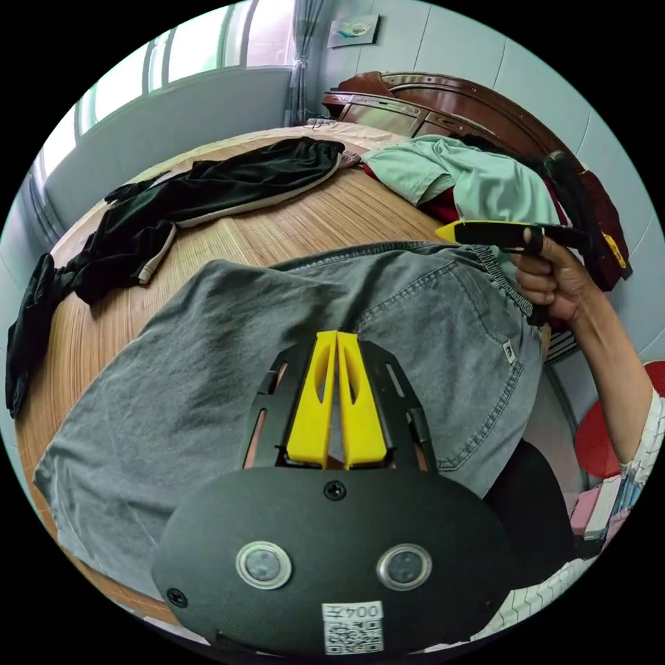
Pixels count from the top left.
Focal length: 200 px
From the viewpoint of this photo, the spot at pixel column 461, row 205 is 295 mm away.
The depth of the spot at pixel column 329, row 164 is 424 mm.
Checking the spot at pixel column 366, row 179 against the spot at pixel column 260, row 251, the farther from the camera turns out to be the spot at pixel column 366, row 179.
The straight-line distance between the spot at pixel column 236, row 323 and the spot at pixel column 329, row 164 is 532 mm.
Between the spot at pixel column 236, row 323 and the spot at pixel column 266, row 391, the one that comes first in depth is the spot at pixel column 266, row 391.
